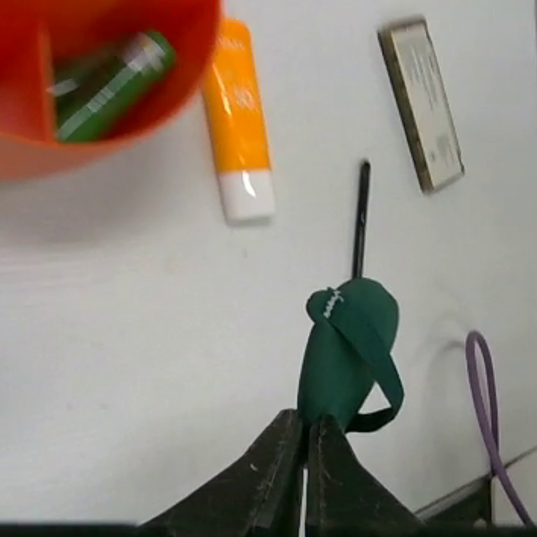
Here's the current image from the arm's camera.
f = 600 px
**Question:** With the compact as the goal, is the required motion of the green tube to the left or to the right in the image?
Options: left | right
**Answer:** right

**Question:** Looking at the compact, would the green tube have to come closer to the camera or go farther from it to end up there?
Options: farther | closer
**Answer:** closer

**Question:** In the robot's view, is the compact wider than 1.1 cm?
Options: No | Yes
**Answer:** Yes

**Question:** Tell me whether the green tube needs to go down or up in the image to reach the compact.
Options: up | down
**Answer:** down

